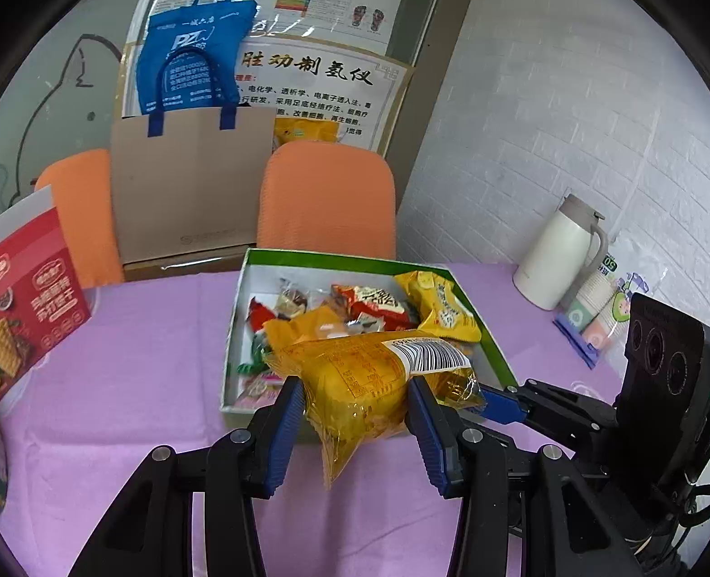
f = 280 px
In the real scene, point 349,387 and point 432,541 are separated by 20.2 centimeters, point to point.
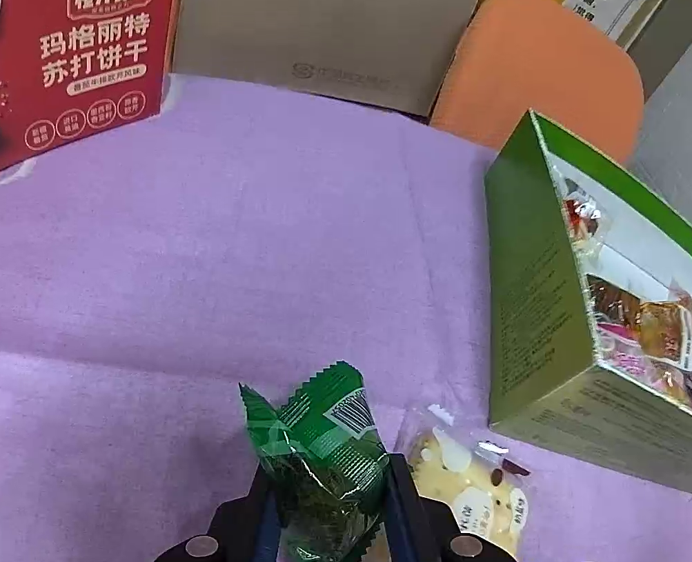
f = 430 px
In the real scene, point 175,396 and point 515,132 are separated by 26.6 centimeters, point to point.
